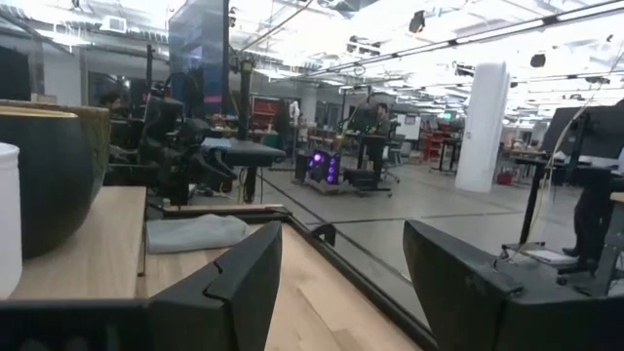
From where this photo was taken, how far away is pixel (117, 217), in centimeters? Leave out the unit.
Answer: 34
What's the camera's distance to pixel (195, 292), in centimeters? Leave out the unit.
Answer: 6
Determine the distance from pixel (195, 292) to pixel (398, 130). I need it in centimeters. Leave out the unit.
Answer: 649
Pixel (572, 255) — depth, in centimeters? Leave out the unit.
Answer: 292
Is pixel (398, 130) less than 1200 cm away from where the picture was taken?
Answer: Yes
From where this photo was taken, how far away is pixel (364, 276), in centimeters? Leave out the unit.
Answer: 56
